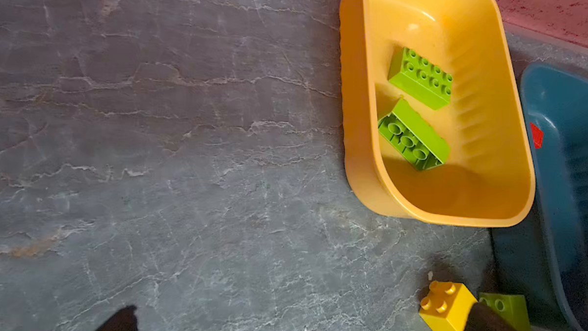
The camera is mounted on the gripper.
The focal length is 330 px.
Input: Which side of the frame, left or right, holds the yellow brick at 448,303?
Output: Right.
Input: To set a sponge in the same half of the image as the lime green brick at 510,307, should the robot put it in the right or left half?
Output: Right.
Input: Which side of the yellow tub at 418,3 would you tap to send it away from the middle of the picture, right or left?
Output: Left.
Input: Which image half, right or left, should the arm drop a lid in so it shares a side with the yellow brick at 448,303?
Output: Right.
